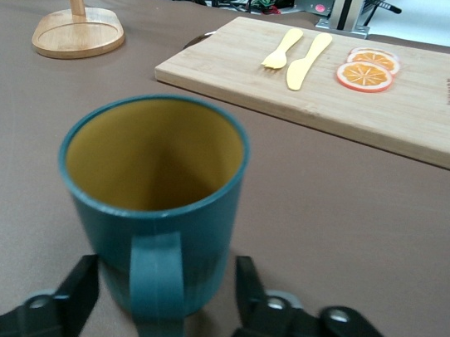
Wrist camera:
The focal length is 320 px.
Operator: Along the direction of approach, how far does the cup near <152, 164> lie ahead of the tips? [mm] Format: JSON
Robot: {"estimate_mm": 29}
